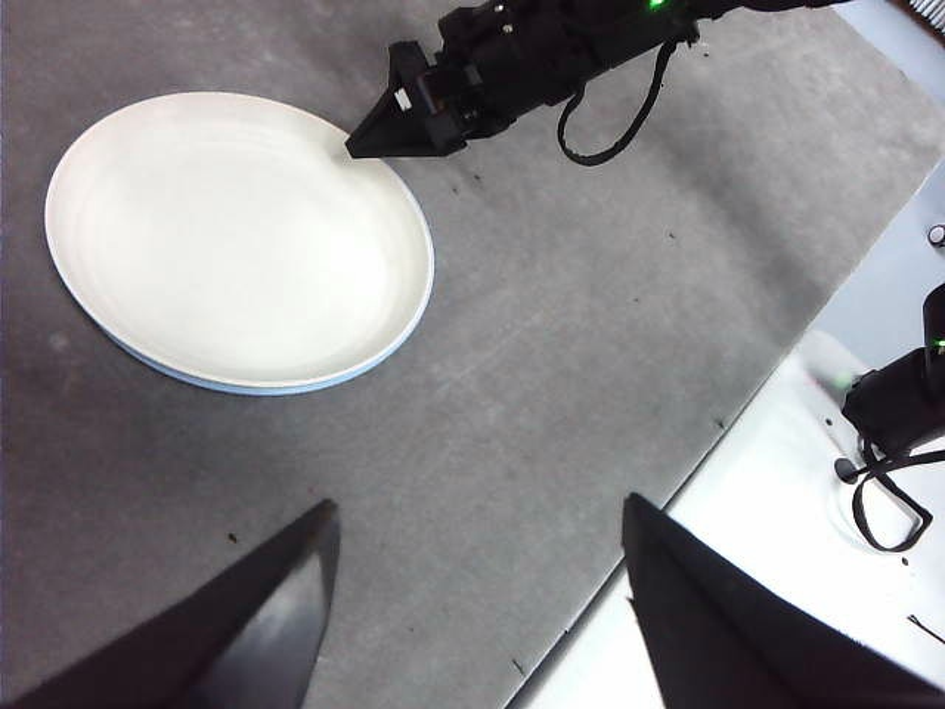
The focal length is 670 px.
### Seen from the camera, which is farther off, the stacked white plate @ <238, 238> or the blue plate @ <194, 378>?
The stacked white plate is deeper.

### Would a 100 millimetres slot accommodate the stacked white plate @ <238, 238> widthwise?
no

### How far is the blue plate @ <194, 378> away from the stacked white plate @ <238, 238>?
Best guess: 9.7 centimetres.

